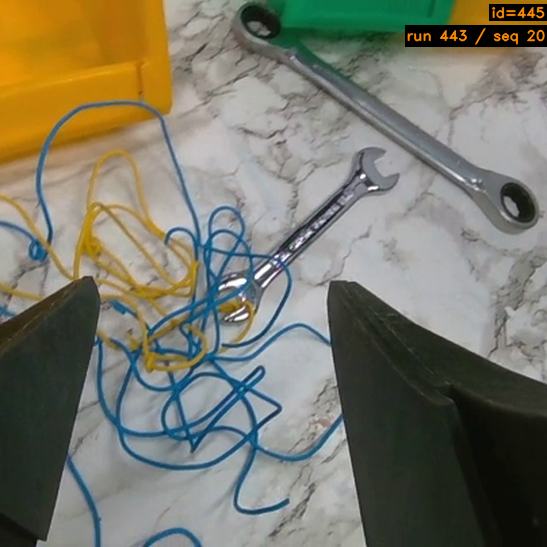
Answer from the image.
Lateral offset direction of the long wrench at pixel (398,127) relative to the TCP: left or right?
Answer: right
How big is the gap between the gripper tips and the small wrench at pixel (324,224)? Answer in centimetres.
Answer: 15.4 centimeters
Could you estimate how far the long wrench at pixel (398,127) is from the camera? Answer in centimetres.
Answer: 33.5 centimeters
